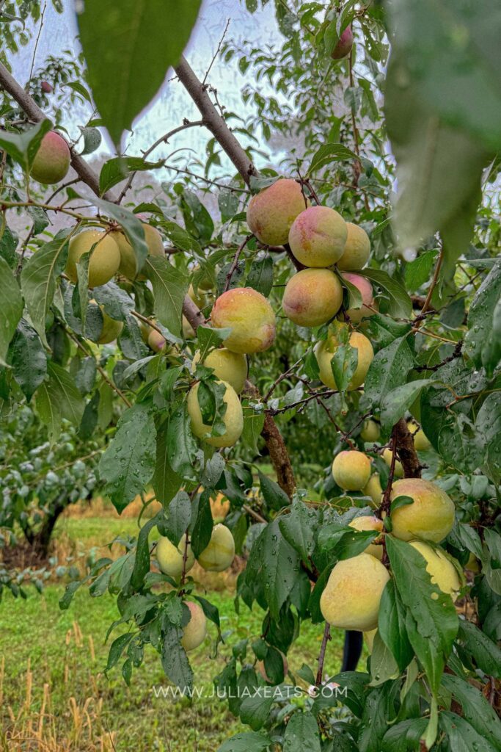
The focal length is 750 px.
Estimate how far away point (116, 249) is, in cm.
52.6
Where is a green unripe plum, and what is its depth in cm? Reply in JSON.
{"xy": [354, 593], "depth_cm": 46.5}
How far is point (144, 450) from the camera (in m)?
0.490
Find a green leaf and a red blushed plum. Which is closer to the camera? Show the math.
Green leaf: at (424, 609), depth ≈ 42.6 cm
Red blushed plum: at (275, 211), depth ≈ 56.0 cm
Compare the depths: 42.6 < 56.0
Closer to the camera: green leaf
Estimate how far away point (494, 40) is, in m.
0.181
